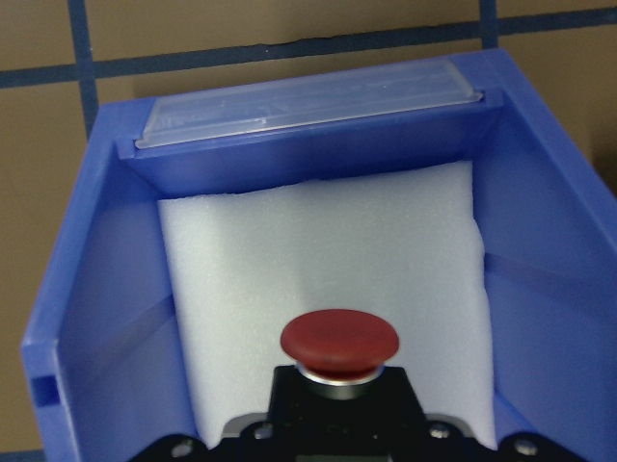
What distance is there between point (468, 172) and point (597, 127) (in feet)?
0.378

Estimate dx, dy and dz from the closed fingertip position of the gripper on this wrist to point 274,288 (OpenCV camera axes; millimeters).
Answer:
(-32, -27, 81)

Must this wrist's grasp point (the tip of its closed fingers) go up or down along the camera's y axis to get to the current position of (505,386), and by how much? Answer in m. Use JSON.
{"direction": "down", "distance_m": 0.025}

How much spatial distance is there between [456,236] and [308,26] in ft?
0.518

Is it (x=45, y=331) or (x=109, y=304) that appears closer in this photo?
(x=45, y=331)

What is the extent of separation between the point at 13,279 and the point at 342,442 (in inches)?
10.90

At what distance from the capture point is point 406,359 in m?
0.245

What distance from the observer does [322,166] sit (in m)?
0.228

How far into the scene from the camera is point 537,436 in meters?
0.106

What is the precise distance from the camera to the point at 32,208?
0.961 feet

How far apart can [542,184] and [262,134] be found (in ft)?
0.409

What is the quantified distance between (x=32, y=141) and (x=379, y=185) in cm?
22.4

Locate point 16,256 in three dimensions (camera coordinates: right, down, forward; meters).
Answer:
(-0.195, 0.016, 0.295)

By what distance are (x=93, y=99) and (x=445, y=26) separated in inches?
8.96

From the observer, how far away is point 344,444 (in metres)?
0.114

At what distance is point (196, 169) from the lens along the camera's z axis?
226 mm

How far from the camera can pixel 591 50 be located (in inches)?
11.15

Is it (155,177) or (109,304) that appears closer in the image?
(109,304)

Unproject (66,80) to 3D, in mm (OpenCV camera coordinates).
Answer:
(-156, -97, 284)

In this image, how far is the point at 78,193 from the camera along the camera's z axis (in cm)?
20.1

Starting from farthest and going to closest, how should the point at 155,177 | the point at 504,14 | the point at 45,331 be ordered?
the point at 504,14 → the point at 155,177 → the point at 45,331

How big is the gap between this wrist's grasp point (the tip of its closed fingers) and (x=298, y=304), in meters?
0.085

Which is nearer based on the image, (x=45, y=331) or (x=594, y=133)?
(x=45, y=331)

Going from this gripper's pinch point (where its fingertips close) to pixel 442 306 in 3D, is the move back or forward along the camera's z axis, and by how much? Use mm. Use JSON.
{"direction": "forward", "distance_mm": 84}

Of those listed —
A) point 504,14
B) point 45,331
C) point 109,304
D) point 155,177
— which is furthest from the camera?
point 504,14

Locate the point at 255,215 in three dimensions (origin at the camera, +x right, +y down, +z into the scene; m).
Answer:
(-0.029, -0.009, 0.239)

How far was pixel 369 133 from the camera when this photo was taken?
209 mm
